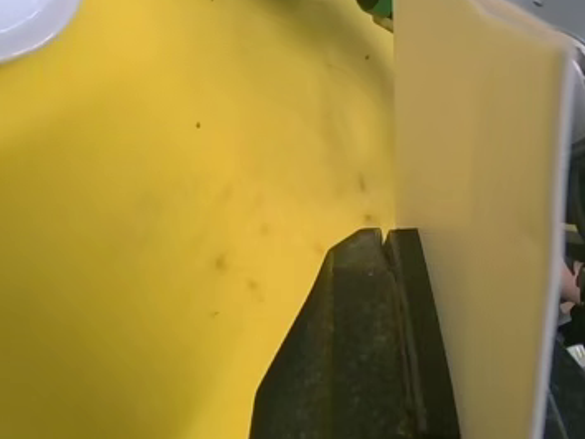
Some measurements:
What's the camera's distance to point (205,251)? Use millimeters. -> From where the picture was taken, point (205,251) is about 195 mm away.
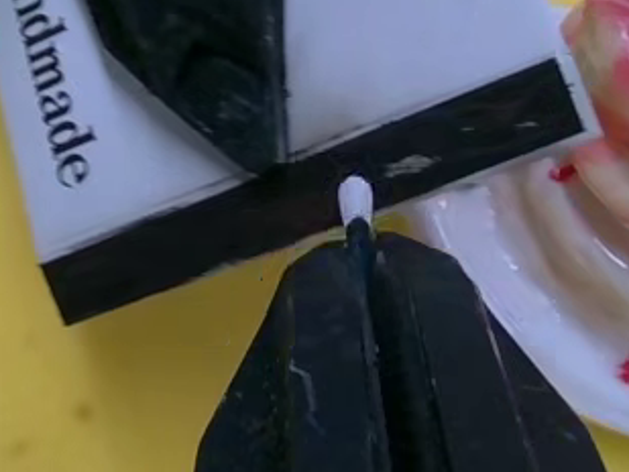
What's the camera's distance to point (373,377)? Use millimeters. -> From where the picture was taken, point (373,377) is about 69 mm away.
